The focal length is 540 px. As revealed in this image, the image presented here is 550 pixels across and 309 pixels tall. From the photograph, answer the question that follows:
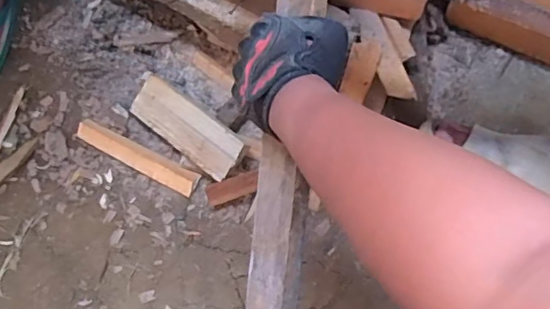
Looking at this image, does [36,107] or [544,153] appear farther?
[36,107]

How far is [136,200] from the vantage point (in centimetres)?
72.7

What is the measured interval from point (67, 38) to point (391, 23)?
1.492 ft

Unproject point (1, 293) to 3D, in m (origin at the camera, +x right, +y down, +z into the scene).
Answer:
(-0.359, 0.182, 0.714)

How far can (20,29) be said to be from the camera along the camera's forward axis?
0.78m

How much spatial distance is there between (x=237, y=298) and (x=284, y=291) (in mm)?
235

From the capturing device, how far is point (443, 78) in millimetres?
751

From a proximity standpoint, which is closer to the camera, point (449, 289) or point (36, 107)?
point (449, 289)

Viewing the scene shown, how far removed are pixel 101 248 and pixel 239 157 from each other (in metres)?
0.22

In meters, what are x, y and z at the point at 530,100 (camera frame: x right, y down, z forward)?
(0.342, -0.072, 0.730)

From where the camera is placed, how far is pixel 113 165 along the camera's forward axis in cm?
73.9

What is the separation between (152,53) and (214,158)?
0.20 metres

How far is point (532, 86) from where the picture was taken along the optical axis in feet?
2.41

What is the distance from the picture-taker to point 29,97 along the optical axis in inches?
29.86

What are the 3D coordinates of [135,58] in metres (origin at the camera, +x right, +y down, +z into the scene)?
(-0.199, -0.136, 0.774)

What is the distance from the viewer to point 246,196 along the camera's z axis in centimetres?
71.8

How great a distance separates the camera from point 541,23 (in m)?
0.68

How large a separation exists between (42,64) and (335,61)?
49.8 centimetres

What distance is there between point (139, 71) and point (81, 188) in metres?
0.18

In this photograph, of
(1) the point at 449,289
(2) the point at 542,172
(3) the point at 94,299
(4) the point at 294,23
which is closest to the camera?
(1) the point at 449,289

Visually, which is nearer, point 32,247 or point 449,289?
point 449,289

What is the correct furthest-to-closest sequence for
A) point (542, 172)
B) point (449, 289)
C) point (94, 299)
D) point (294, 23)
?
point (94, 299) > point (542, 172) > point (294, 23) > point (449, 289)

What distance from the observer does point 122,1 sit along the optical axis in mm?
804
